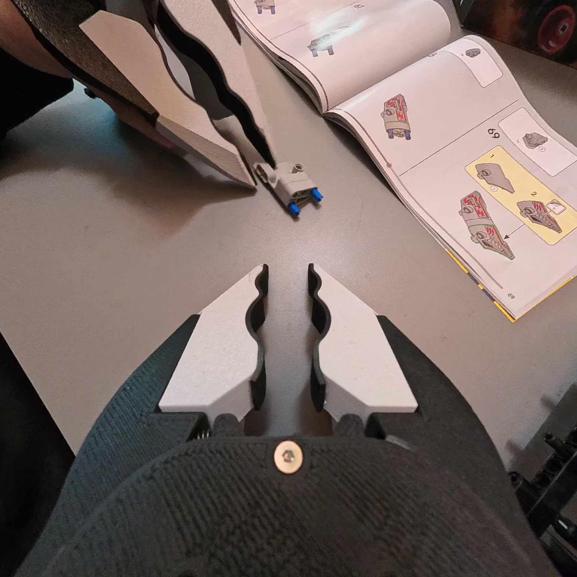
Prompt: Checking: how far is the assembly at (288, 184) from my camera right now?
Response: 0.160 m

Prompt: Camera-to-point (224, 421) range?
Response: 0.059 m

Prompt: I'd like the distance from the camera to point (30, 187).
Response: 0.181 m

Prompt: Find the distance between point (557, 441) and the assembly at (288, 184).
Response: 0.185 m

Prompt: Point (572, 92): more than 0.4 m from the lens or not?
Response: no

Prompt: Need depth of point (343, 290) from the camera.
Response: 0.108 m

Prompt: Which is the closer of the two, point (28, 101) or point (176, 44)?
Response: point (176, 44)

